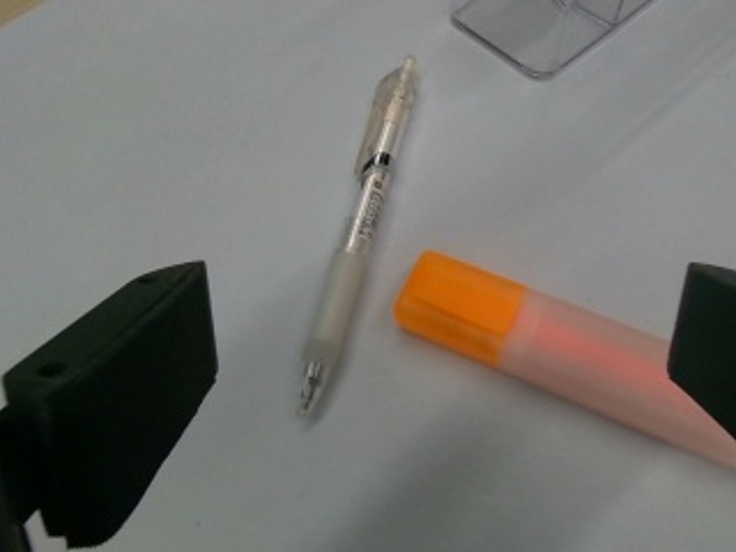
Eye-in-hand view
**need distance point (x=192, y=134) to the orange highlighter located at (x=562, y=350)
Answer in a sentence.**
My estimate is 6.8 inches.

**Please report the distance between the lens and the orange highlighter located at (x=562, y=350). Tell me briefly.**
Estimated at 5.4 inches.

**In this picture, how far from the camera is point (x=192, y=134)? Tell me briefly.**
8.6 inches, roughly.

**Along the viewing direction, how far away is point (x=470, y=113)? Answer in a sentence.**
I'd estimate 7.9 inches.

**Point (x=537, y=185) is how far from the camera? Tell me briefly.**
Around 7.1 inches.

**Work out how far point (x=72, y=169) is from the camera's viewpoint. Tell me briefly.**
Approximately 8.7 inches.

